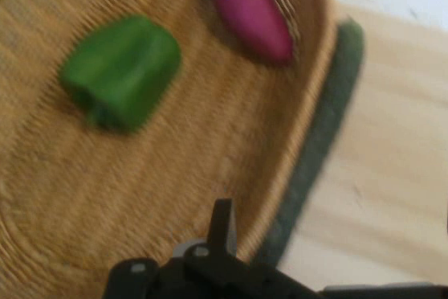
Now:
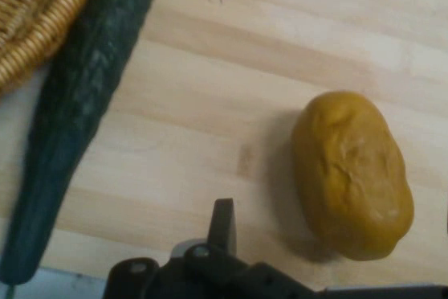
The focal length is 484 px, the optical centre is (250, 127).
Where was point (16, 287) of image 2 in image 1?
out of view
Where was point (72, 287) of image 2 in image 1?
out of view
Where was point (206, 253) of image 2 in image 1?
on the gripper
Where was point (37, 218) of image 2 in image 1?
out of view
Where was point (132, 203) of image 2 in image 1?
out of view
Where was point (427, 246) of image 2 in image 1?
out of view
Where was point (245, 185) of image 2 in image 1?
out of view
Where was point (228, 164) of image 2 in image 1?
out of view
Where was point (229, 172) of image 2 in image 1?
out of view
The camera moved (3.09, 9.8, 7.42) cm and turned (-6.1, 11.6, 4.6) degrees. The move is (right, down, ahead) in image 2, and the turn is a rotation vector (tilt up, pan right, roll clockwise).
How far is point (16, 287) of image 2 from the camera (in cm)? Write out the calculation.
Same point in image 1: out of view, so can't triangulate
Depth: about 25.4 cm
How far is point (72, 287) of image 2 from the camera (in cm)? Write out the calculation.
Same point in image 1: out of view, so can't triangulate
Depth: about 25.9 cm
